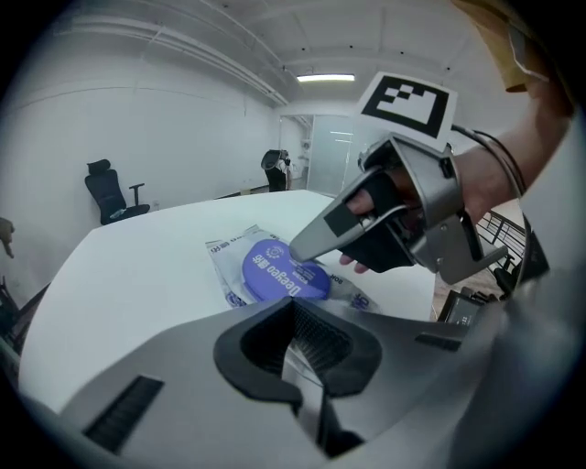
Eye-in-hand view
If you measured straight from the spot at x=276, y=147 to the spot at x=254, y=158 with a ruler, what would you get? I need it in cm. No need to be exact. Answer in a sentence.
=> A string stretched from the spot at x=276, y=147 to the spot at x=254, y=158 would measure 106 centimeters.
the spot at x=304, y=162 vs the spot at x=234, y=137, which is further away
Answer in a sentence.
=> Of the spot at x=304, y=162 and the spot at x=234, y=137, the one farther from the camera is the spot at x=304, y=162.
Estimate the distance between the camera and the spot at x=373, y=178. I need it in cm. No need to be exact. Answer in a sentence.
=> Along the camera's viewing axis, the spot at x=373, y=178 is 9 centimeters out.
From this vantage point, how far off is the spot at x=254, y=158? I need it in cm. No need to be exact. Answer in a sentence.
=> The distance from the camera to the spot at x=254, y=158 comes out to 347 centimeters.
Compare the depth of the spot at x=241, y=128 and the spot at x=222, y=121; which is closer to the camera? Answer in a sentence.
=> Looking at the spot at x=241, y=128 and the spot at x=222, y=121, the camera sits closer to the spot at x=222, y=121.
